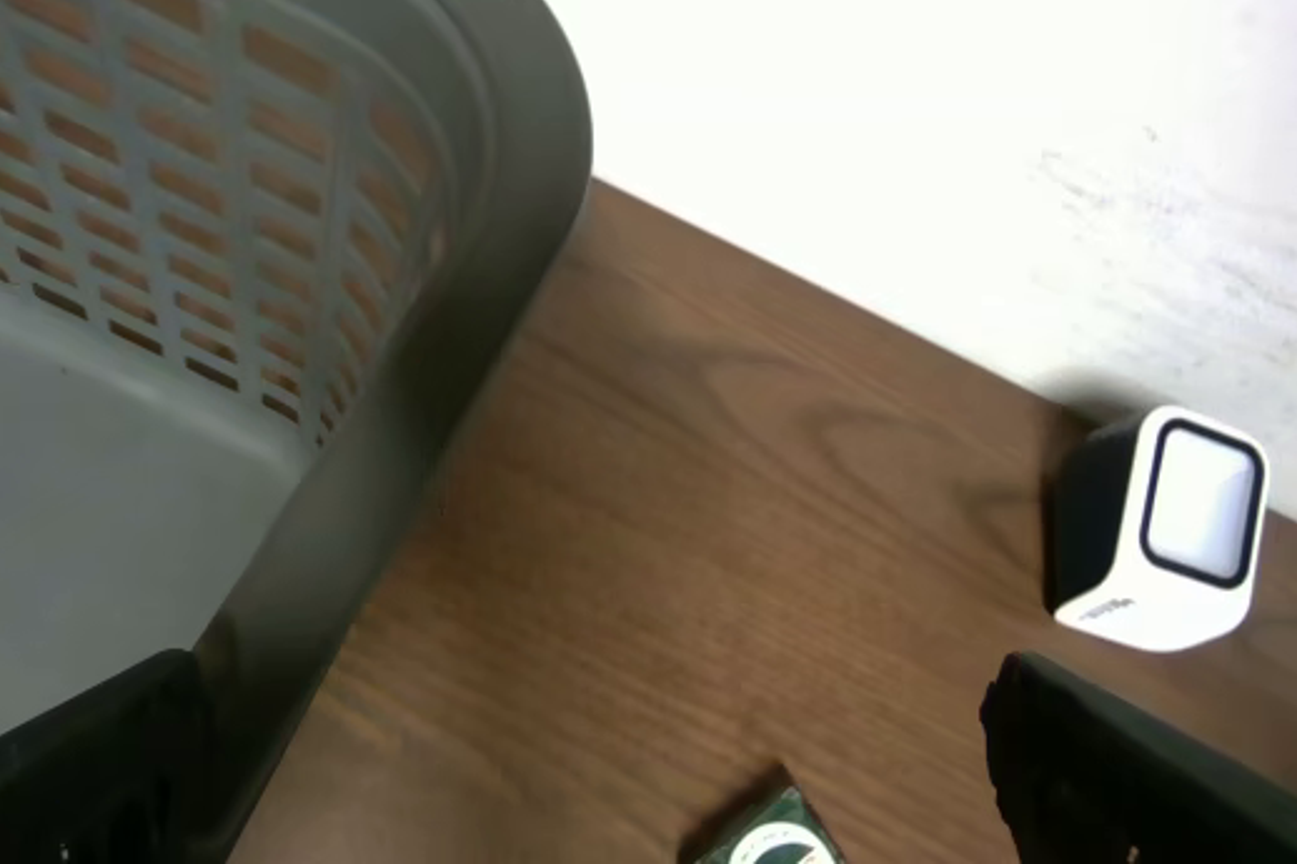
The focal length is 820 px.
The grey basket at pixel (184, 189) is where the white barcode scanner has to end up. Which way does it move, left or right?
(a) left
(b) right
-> a
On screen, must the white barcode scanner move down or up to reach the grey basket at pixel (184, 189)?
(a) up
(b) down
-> a
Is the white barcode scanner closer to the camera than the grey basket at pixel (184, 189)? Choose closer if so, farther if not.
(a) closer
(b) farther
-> b
